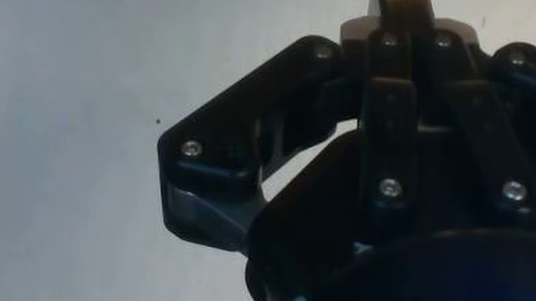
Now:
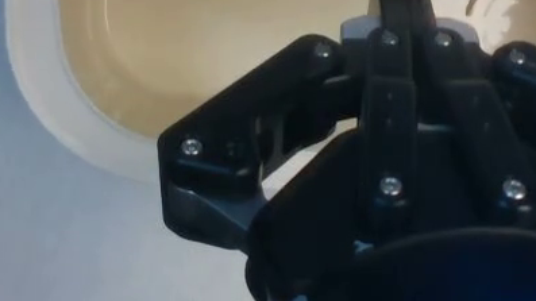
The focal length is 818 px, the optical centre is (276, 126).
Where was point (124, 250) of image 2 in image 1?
[64, 50]
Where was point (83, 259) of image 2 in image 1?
[10, 63]
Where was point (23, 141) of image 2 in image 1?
out of view
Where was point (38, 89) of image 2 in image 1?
out of view
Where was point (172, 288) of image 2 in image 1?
[130, 99]
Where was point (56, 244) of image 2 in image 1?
out of view
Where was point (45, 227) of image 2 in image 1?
out of view
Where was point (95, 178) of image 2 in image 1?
out of view
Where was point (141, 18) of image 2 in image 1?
out of view
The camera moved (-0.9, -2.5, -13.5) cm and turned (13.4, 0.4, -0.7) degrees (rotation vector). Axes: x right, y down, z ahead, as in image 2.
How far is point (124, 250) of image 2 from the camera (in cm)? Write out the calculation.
Match in image 1: (64, 50)
Lens distortion: small
Corrected for the turn = (64, 50) rotated by (-13.4, -0.4, 0.7) degrees = (56, 240)
Parallax in x = 56 - 124 = -68 px
Pixels from centre = 56 - 276 = -220 px
Depth = (focal length * move right - pixels from centre * move ahead) / parallax = (818 * (-0.9) - (-220) * (-13.5)) / (-68) = (-736.2 - 2970) / (-68) = -3706.2 / (-68) = 54.5 cm
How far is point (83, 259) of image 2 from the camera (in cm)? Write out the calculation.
Match in image 1: (10, 63)
Lens distortion: small
Corrected for the turn = (10, 63) rotated by (-13.4, -0.4, 0.7) degrees = (1, 252)
Parallax in x = 1 - 83 = -82 px
Pixels from centre = 1 - 276 = -275 px
Depth = (focal length * move right - pixels from centre * move ahead) / parallax = (818 * (-0.9) - (-275) * (-13.5)) / (-82) = (-736.2 - 3712.5) / (-82) = -4448.7 / (-82) = 54.3 cm
